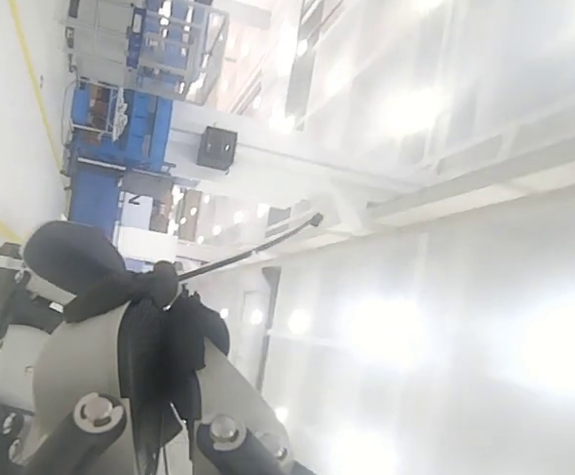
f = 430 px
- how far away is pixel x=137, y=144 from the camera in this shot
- approximately 512.7 centimeters
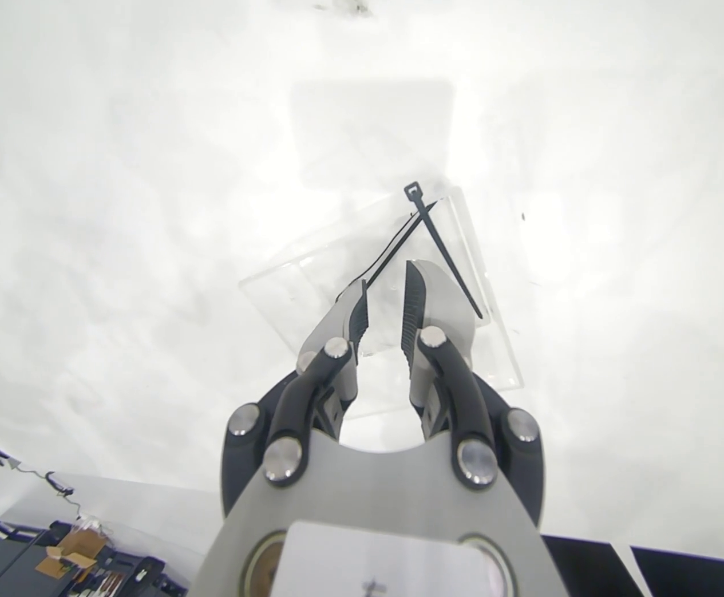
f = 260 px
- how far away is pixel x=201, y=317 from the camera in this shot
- approximately 18.9 centimeters
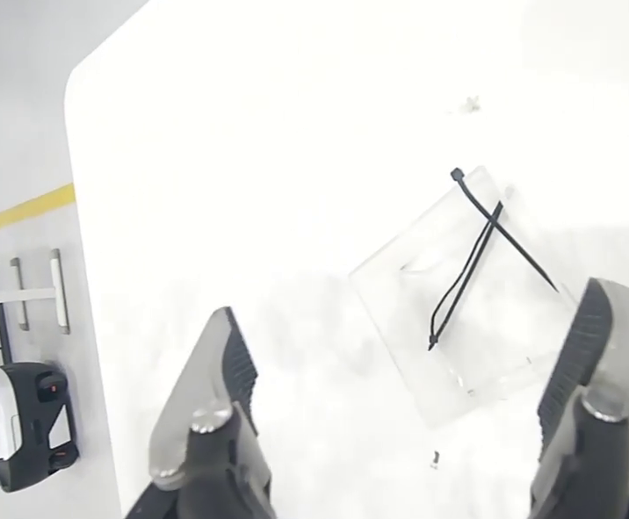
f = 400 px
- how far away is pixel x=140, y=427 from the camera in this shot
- approximately 49.2 centimeters
